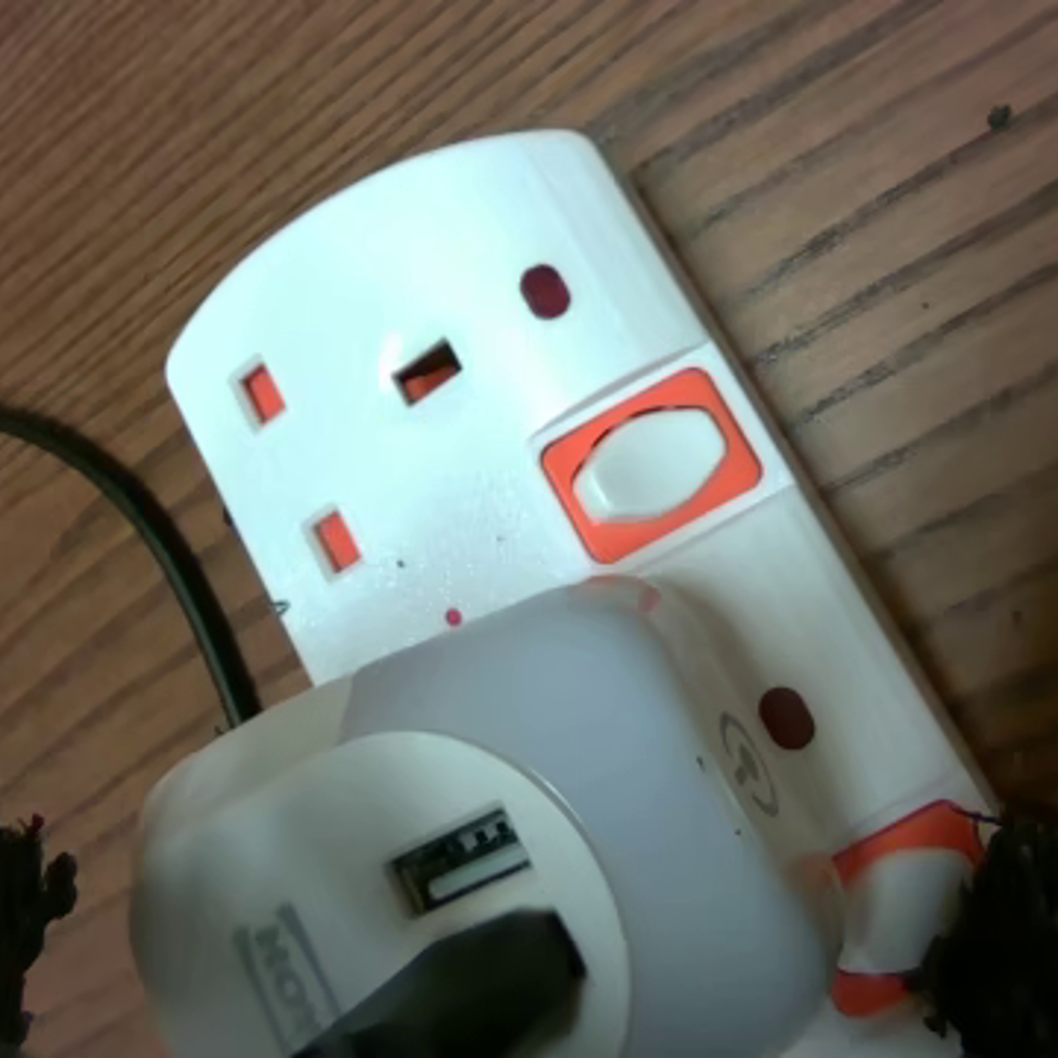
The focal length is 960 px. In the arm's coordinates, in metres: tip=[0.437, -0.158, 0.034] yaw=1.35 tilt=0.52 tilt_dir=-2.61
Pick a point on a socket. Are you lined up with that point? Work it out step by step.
Socket: at (465, 445)
Spot straight below the gripper: (509, 874)
Gap right in the image ≈ -0.013 m
Gap up in the image ≈ 0.043 m
Image right, in the arm's axes = (cos(yaw), sin(yaw)) = (cos(1.35), sin(1.35)) = (0.219, 0.976)
Image up, in the arm's axes = (-sin(yaw), cos(yaw)) = (-0.976, 0.219)
Move = gap right · image right + gap up · image up = -0.013 · (0.219, 0.976) + 0.043 · (-0.976, 0.219) = (-0.045, -0.003) m
Goal = tip + move = (0.437, -0.158) + (-0.045, -0.003) = (0.392, -0.161) m
Length of the move = √((-0.045)² + (-0.003)²) = 0.045 m
Lined up (within 0.02 m)? 0.045 ≥ 0.02, so no
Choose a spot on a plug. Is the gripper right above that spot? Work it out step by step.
Plug: at (465, 768)
Spot straight below the gripper: (509, 874)
Gap right in the image ≈ 0.003 m
Gap up in the image ≈ 0.016 m
Image right, in the arm's axes = (cos(yaw), sin(yaw)) = (cos(1.35), sin(1.35)) = (0.219, 0.976)
Image up, in the arm's axes = (-sin(yaw), cos(yaw)) = (-0.976, 0.219)
Move = gap right · image right + gap up · image up = 0.003 · (0.219, 0.976) + 0.016 · (-0.976, 0.219) = (-0.015, 0.006) m
Goal = tip + move = (0.437, -0.158) + (-0.015, 0.006) = (0.422, -0.152) m
Length of the move = √((-0.015)² + 0.006²) = 0.016 m
Lined up (within 0.02 m)? 0.016 < 0.02, so yes
